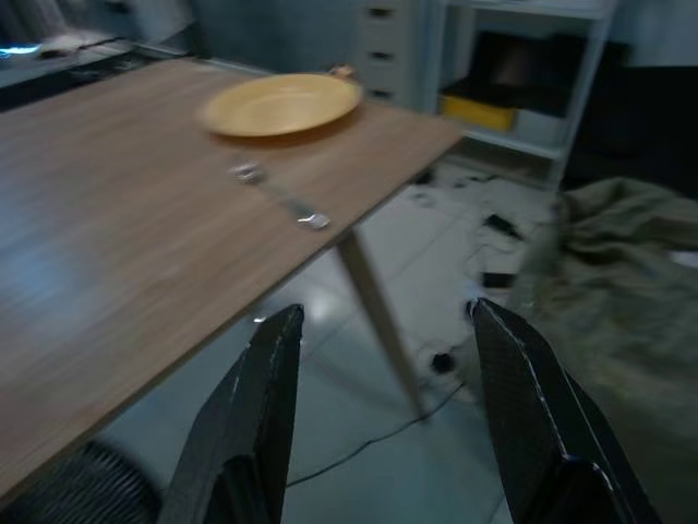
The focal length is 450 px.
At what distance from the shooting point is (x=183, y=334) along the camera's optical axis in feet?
1.044

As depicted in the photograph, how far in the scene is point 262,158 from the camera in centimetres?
50.6

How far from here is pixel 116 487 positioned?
0.492 meters

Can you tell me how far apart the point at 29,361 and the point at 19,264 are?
0.128m

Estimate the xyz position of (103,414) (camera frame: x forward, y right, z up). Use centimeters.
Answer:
(27.5, -15.5, -9.4)

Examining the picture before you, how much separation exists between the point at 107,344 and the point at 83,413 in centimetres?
5.4

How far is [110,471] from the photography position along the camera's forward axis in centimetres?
49.3

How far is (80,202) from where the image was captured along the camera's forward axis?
0.469m

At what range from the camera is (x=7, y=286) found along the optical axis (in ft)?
1.218

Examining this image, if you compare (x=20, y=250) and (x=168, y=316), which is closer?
(x=168, y=316)

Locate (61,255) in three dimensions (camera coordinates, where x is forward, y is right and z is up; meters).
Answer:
(0.398, -0.262, 0.007)

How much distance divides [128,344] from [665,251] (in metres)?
0.763

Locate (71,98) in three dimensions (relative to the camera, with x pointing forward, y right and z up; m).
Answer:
(0.753, -0.480, 0.280)

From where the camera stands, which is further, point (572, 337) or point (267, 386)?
point (572, 337)

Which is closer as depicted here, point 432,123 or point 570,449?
point 570,449

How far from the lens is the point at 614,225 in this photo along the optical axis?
73.2 centimetres

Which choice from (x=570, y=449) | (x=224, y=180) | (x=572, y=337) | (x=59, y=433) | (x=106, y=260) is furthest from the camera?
(x=572, y=337)

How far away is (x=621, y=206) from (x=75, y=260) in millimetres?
776

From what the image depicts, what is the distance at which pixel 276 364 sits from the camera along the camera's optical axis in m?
0.085

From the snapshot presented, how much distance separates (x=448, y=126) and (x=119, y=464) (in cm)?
54.6

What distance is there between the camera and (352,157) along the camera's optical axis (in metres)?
0.494

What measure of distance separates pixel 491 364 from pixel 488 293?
4.136 ft

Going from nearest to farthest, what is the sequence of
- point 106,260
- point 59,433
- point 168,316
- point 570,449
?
point 570,449 → point 59,433 → point 168,316 → point 106,260
